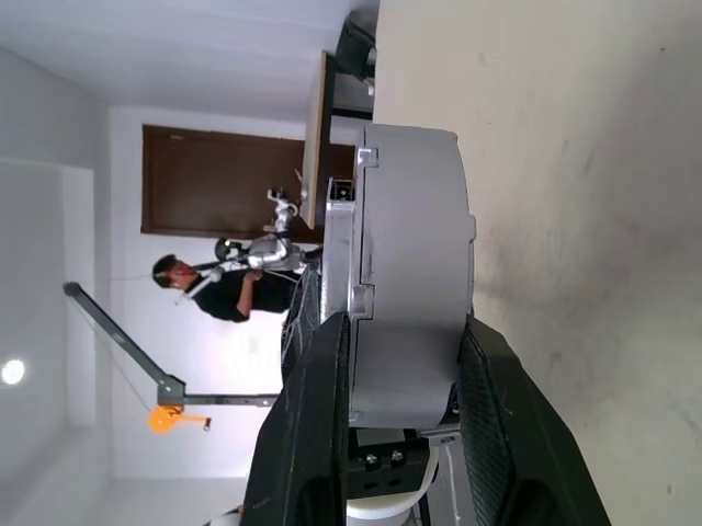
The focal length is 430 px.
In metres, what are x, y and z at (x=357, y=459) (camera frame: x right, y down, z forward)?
(0.004, 0.071, 0.155)

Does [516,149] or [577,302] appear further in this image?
[516,149]

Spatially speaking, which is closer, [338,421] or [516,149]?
[338,421]

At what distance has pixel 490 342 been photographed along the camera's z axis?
0.081 metres

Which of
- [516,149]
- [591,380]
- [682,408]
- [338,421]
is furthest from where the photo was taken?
[516,149]

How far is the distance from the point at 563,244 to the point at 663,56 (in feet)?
0.249

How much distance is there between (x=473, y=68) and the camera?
286mm

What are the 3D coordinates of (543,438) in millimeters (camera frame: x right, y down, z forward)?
(30, 27, 66)

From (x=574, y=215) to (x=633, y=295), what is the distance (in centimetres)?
4.3

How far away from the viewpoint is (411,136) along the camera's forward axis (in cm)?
10.4

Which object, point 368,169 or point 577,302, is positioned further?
point 577,302

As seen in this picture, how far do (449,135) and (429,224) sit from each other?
0.029m

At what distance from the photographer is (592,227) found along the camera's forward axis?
16.8cm

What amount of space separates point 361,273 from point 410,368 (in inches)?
0.88

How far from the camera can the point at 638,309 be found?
147 mm

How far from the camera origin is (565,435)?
67 millimetres

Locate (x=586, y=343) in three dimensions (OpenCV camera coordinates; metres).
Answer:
(0.095, 0.032, 0.170)

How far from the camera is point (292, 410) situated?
0.067 metres

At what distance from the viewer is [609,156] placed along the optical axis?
0.160 m

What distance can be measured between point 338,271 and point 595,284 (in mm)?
122

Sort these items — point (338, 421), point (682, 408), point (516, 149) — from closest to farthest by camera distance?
point (338, 421), point (682, 408), point (516, 149)

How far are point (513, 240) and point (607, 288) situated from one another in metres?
0.067

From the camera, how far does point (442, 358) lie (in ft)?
0.292
